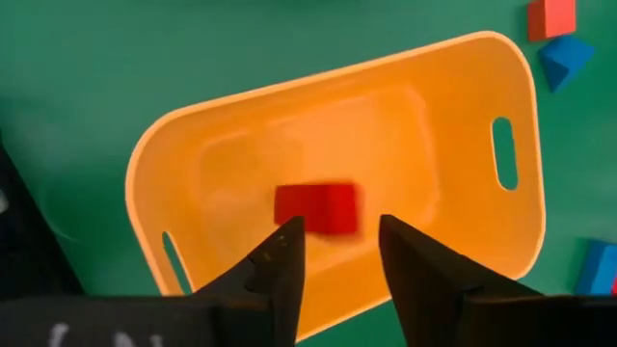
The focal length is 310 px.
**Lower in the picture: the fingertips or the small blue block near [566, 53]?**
The fingertips are lower in the picture.

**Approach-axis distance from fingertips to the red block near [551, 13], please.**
About 17.2cm.

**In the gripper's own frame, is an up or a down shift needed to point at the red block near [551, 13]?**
To aim directly at the red block near [551, 13], the end effector must shift, in its own frame, up.

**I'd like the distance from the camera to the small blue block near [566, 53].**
The camera is 25.3cm from the small blue block near [566, 53].

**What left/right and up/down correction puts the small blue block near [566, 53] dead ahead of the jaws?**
It needs 19.8cm right and 6.4cm up.

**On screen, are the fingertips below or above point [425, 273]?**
In the photo, the fingertips are above point [425, 273].

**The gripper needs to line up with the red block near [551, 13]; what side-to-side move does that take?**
Should be 17.5cm right.

